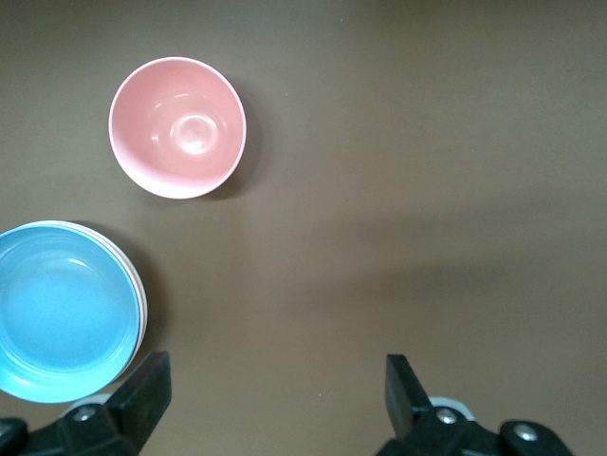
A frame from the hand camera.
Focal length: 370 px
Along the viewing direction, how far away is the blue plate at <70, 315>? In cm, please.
I'd say 42.9 centimetres.
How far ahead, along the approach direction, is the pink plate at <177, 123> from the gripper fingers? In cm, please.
Approximately 25.2 centimetres.
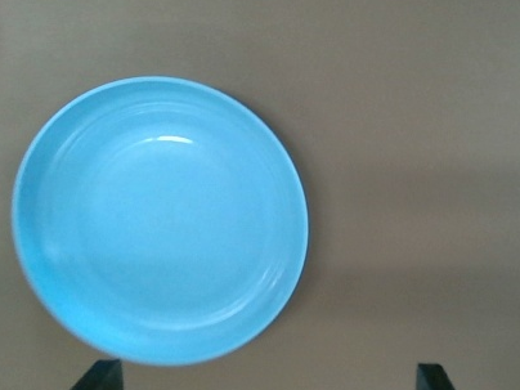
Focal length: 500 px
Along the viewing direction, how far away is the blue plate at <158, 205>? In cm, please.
I'd say 35.5 centimetres.
